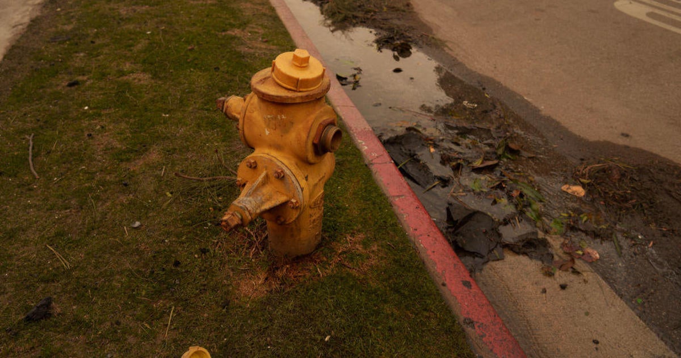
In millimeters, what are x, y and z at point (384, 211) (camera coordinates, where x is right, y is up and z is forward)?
(364, -265, 3166)

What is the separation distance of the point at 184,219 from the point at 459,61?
4.73 m

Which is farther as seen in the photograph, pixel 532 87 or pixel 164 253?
pixel 532 87

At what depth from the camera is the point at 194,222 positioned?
2.96 m

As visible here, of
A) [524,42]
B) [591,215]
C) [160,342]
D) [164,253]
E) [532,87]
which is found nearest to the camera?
[160,342]

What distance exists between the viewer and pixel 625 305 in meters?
2.91

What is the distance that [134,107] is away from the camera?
4.07 m

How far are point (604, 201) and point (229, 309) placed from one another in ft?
11.8

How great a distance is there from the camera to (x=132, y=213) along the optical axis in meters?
2.99

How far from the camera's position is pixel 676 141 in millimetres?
4535

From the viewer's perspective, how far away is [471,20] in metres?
7.21

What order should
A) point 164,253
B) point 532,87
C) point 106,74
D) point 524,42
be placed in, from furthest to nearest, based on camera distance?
1. point 524,42
2. point 532,87
3. point 106,74
4. point 164,253

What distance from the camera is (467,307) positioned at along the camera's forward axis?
8.38ft

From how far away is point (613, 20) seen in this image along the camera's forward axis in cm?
729

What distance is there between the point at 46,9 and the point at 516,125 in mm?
7241

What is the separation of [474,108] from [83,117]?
4457 millimetres

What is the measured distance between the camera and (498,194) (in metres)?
3.77

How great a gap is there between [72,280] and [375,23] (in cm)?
598

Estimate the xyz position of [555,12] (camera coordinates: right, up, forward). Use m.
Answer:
(4.30, 3.32, 7.64)

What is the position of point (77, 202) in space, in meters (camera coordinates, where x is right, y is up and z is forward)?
(-2.09, -0.19, 3.05)

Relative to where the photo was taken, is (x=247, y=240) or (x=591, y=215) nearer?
(x=247, y=240)

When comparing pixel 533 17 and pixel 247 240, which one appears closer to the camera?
pixel 247 240

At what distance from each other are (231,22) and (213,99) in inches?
90.7
